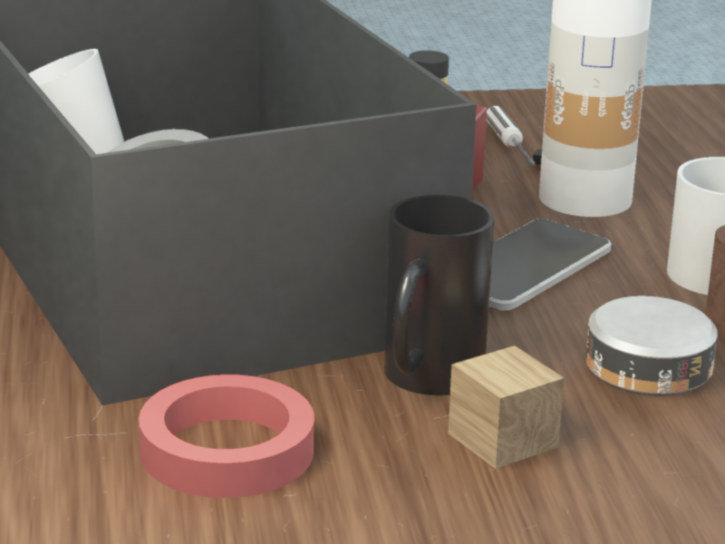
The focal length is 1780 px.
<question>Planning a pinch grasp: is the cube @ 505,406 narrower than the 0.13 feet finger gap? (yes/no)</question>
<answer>no</answer>
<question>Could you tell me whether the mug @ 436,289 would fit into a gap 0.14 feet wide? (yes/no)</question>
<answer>no</answer>
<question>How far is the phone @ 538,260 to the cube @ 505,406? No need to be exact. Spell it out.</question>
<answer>one foot</answer>
